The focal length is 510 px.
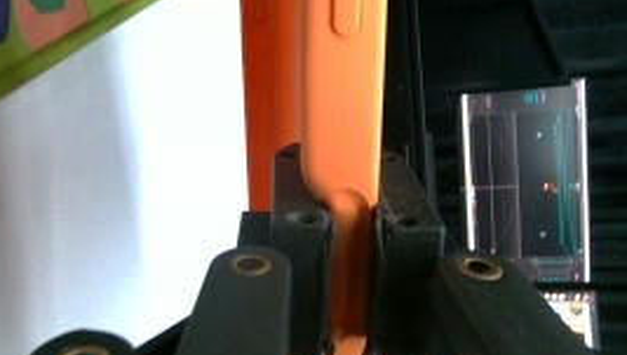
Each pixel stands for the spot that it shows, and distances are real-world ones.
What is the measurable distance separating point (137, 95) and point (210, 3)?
0.096m

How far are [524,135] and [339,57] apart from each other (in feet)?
6.112

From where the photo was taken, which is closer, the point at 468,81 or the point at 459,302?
the point at 459,302

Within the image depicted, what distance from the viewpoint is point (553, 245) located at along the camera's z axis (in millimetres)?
1878

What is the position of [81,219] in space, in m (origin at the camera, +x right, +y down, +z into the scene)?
(-0.075, 0.014, 0.160)

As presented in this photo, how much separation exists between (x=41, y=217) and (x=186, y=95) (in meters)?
0.107

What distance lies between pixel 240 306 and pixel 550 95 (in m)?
1.877

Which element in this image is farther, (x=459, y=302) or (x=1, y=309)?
(x=1, y=309)

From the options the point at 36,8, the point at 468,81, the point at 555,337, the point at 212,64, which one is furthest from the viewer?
the point at 468,81

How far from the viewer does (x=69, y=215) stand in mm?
155

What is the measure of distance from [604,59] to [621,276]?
3.136ft

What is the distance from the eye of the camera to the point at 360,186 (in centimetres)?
7.9

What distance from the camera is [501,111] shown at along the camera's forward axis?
5.821 ft

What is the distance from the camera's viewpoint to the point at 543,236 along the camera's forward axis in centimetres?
187.1

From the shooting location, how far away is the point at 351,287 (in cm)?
8.3

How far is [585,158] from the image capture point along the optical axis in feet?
5.860

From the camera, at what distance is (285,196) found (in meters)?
0.081

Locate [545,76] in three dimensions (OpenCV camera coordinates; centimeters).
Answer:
(77.6, -34.1, 173.4)

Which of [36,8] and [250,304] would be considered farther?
[36,8]

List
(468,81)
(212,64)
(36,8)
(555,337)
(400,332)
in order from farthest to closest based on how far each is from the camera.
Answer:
(468,81) → (212,64) → (36,8) → (400,332) → (555,337)

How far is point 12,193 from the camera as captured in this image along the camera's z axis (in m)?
0.133

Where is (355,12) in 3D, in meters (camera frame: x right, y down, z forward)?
(0.006, -0.023, 0.069)

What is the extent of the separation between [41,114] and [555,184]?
190.8 centimetres
